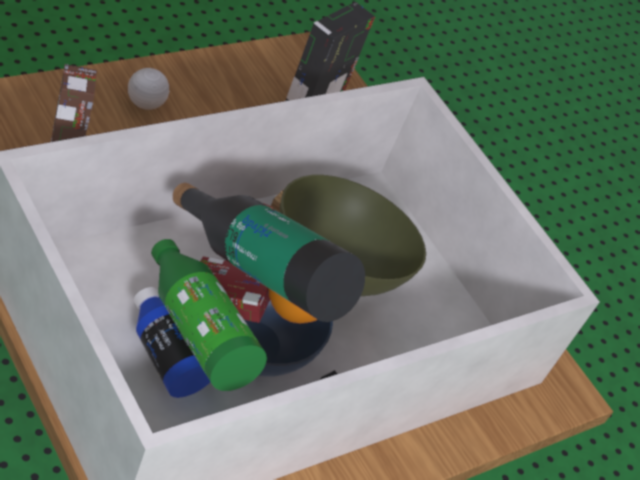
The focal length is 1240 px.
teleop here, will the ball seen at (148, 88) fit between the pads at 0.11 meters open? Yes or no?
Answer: yes
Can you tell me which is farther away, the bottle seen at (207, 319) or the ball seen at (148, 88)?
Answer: the ball
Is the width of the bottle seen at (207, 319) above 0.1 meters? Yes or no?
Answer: no
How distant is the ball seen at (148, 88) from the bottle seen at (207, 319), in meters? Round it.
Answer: around 0.5 meters
